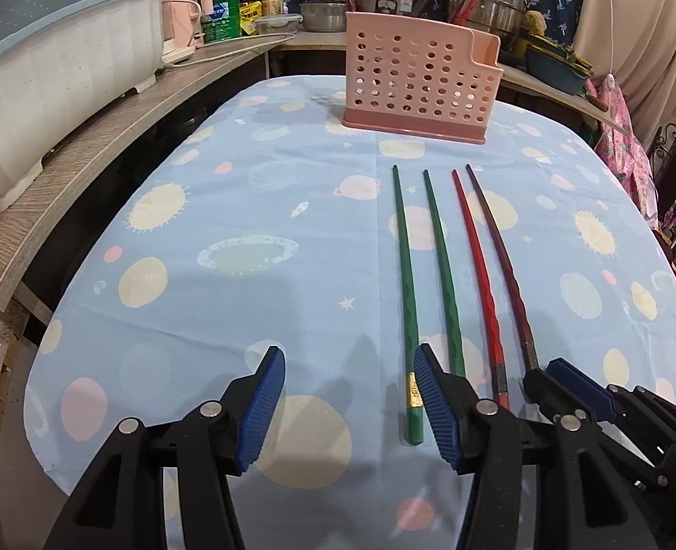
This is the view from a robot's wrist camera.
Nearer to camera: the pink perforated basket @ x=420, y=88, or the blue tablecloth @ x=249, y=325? the blue tablecloth
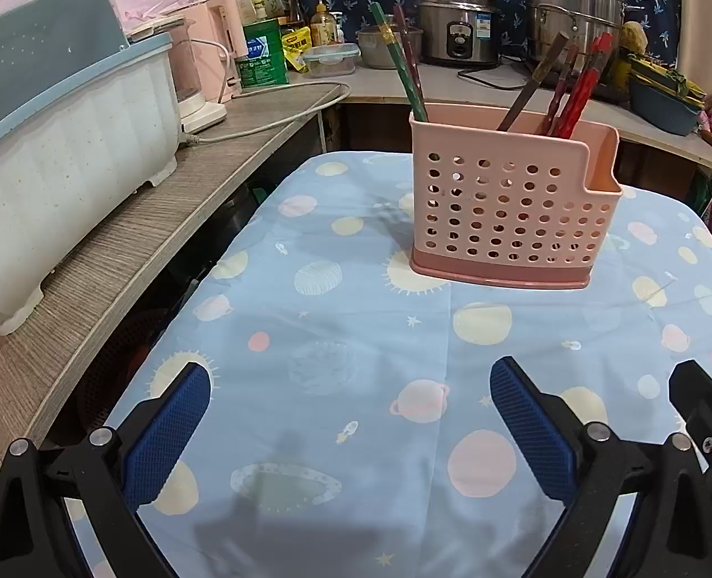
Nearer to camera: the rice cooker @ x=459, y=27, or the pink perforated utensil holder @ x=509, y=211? the pink perforated utensil holder
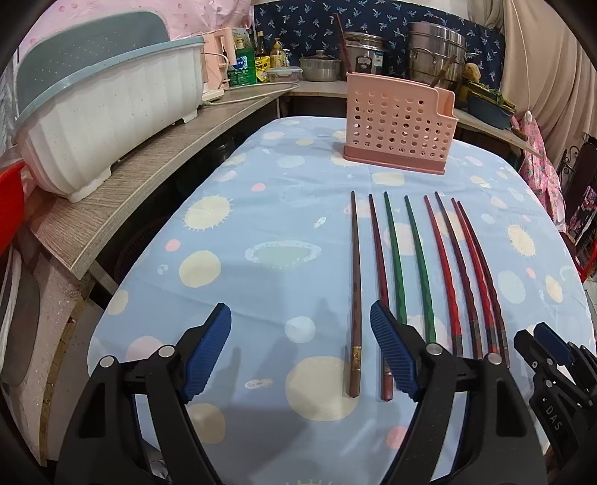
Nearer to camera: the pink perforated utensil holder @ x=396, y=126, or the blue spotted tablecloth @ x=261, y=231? the blue spotted tablecloth
